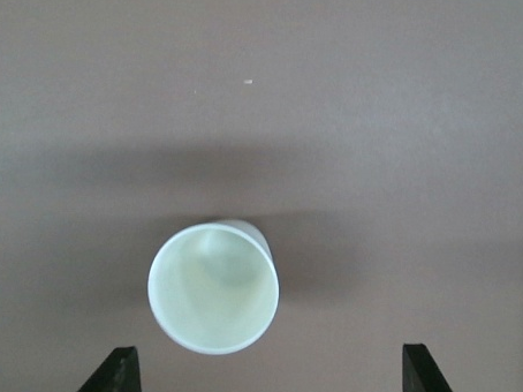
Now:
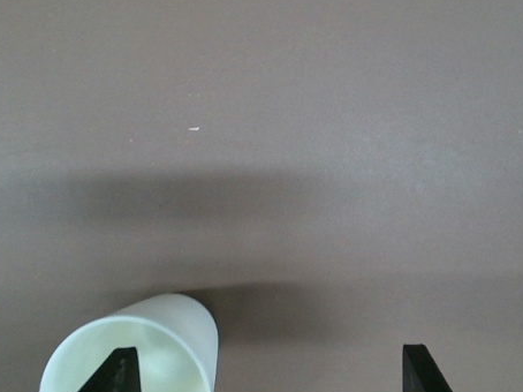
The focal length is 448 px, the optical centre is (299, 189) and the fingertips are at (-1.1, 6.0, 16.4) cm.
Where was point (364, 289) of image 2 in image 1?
[389, 215]
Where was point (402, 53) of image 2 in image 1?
[424, 16]
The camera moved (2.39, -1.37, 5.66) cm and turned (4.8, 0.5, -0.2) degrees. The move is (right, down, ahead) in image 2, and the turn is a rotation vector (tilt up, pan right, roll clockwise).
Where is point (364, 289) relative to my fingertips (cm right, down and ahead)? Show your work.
Match in image 1: (389, 215)
Lens distortion: small
Without the rotation = (389, 215) rotated by (-4.8, -0.5, 0.2) degrees = (386, 253)
Parallax in y = 253 - 289 = -36 px
Pixels from centre = 253 - 189 = 64 px
Depth = (focal length * move down - pixels from centre * move ahead) / parallax = (448 * (-1.37) - 64 * 5.66) / (-36) = (-613.76 - 362.24) / (-36) = -976 / (-36) = 27.1 cm
Right of the camera = (x - centre x) * depth / focal length = (364 - 299) * 27.1 / 448 = 3.9 cm
Down from the camera = (y - centre y) * depth / focal length = (289 - 189) * 27.1 / 448 = 6.0 cm
From the fingertips = (right, down, depth) - fingertips = (3.9, 6.0, 27.1) - (-1.1, 6.0, 16.4) = (5.0, 0.0, 10.7) cm
Would closing now pinch that exact spot? no
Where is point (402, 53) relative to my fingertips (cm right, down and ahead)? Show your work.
Match in image 1: (424, 16)
Lens distortion: small
Without the rotation = (424, 16) rotated by (-4.8, -0.5, 0.2) degrees = (417, 59)
Parallax in x = 417 - 402 = 15 px
Pixels from centre = 417 - 299 = 118 px
Depth = (focal length * move right - pixels from centre * move ahead) / parallax = (448 * 2.39 - 118 * 5.66) / 15 = (1070.72 - 667.88) / 15 = 402.84 / 15 = 26.9 cm
Right of the camera = (x - centre x) * depth / focal length = (402 - 299) * 26.9 / 448 = 6.2 cm
Down from the camera = (y - centre y) * depth / focal length = (53 - 189) * 26.9 / 448 = -8.2 cm
From the fingertips = (right, down, depth) - fingertips = (6.2, -8.2, 26.9) - (-1.1, 6.0, 16.4) = (7.3, -14.2, 10.5) cm
Would closing now pinch that exact spot? no
